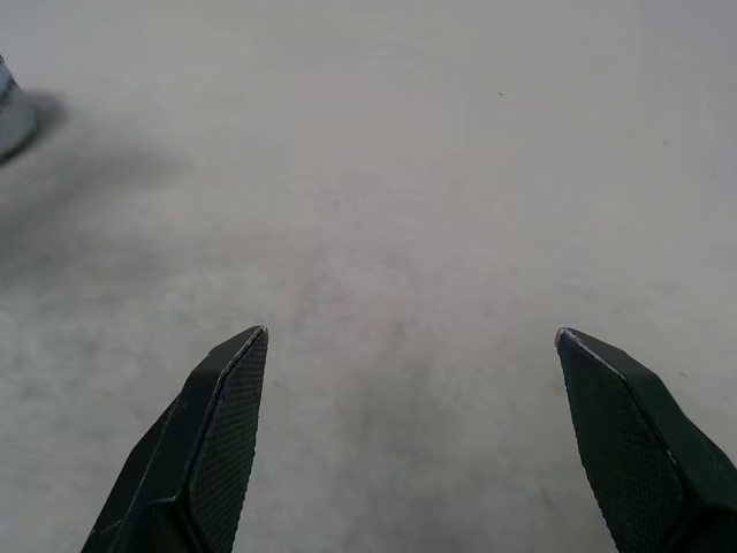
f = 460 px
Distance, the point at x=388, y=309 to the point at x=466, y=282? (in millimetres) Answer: ~32 mm
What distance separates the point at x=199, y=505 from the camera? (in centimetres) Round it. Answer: ~6 cm
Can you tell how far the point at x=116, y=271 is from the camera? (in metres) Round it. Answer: ~0.19 m
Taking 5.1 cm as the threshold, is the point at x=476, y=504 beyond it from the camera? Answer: Yes
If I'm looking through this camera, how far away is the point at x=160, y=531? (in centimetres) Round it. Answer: ~6 cm
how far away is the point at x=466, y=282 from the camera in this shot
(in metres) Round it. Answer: ~0.17 m
